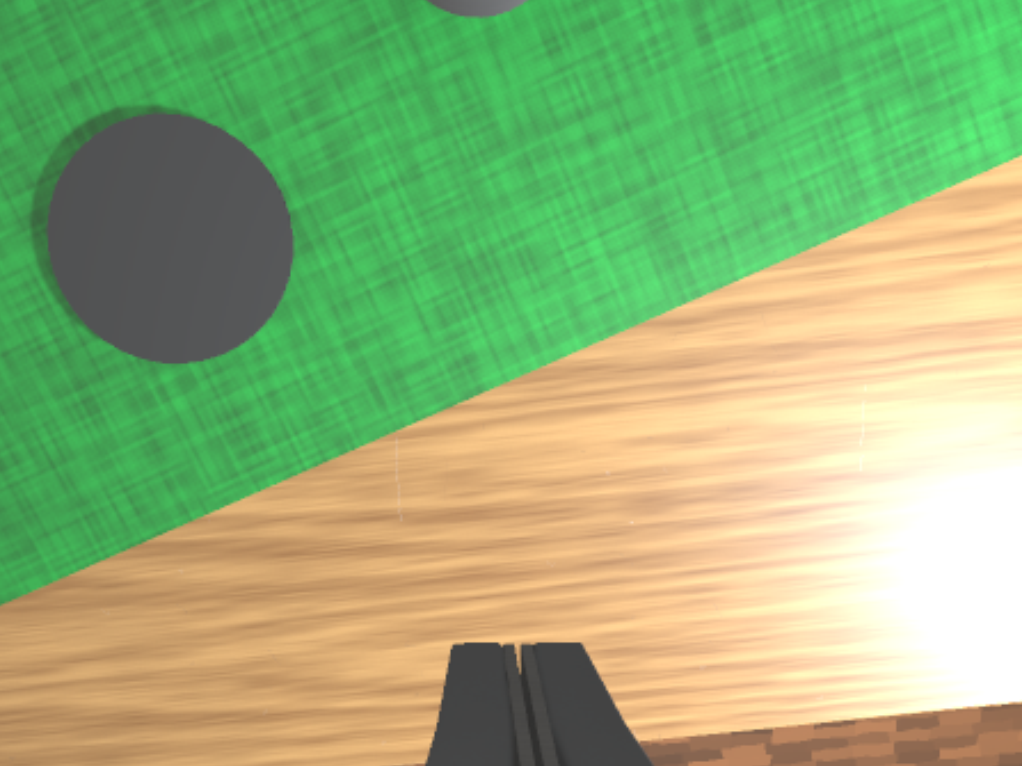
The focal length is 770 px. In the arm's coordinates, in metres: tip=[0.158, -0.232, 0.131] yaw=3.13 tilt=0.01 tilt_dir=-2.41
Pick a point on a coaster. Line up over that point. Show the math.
Coaster: at (170, 238)
Going straight down, the gripper lands at: (477, 467)
Gap right in the image ≈ -0.107 m
Gap up in the image ≈ 0.084 m
Image right, in the arm's axes = (cos(yaw), sin(yaw)) = (cos(3.13), sin(3.13)) = (-1.000, 0.012)
Image up, in the arm's axes = (-sin(yaw), cos(yaw)) = (-0.012, -1.000)
Move = gap right · image right + gap up · image up = -0.107 · (-1.000, 0.012) + 0.084 · (-0.012, -1.000) = (0.106, -0.085) m
New position = tip + move = (0.158, -0.232) + (0.106, -0.085) = (0.264, -0.317) m
Distance to move = √(0.106² + (-0.085)²) = 0.136 m
Already lined up (within 0.02 m)? 0.136 ≥ 0.02, so no
